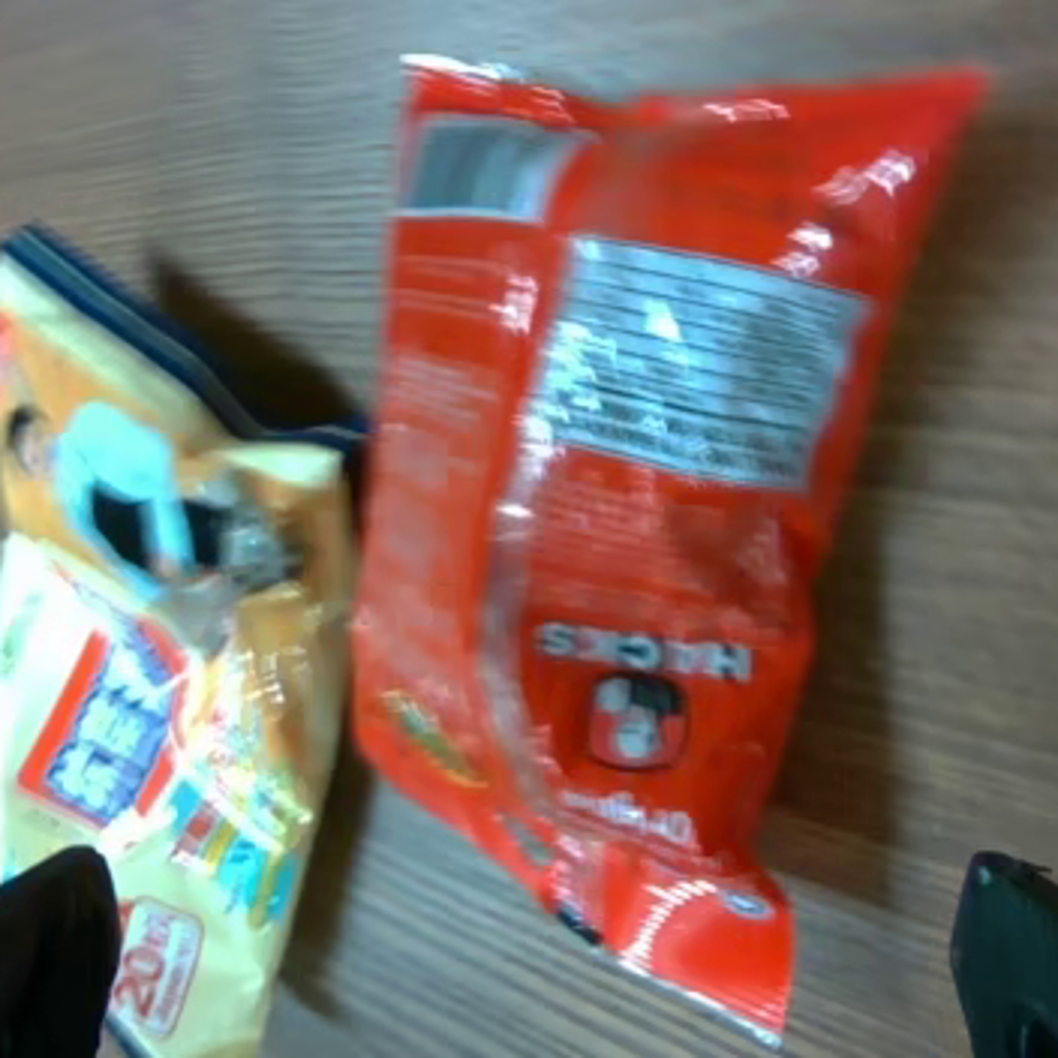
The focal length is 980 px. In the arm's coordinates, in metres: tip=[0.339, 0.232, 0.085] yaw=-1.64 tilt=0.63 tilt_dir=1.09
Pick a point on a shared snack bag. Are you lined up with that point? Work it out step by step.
Shared snack bag: pixel (653, 244)
Where the gripper would land if it went straight down: (805, 676)
Offset right in the picture ≈ -0.021 m
Offset up in the picture ≈ 0.067 m
Picture right, in the arm's axes = (cos(yaw), sin(yaw)) = (cos(-1.64), sin(-1.64)) = (-0.069, -0.998)
Picture up, in the arm's axes = (-sin(yaw), cos(yaw)) = (0.998, -0.069)
Move = offset right × picture right + offset up × picture up = -0.021 × (-0.069, -0.998) + 0.067 × (0.998, -0.069) = (0.068, 0.016) m
Target = tip + move = (0.339, 0.232) + (0.068, 0.016) = (0.407, 0.248) m
Distance to move = √(0.068² + 0.016²) = 0.070 m
Lined up (within 0.02 m)? 0.070 ≥ 0.02, so no
